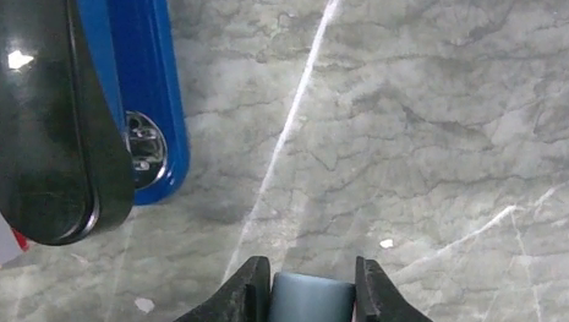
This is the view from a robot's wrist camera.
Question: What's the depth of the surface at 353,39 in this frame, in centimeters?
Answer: ~17.2 centimeters

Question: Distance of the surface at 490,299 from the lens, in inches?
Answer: ~7.5 inches

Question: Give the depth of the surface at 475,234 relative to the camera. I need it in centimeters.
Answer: ~18.5 centimeters

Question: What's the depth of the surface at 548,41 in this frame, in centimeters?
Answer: ~16.4 centimeters

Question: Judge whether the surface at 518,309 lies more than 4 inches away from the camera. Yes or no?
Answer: yes

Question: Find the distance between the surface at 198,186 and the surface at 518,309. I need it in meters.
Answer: ~0.128 meters

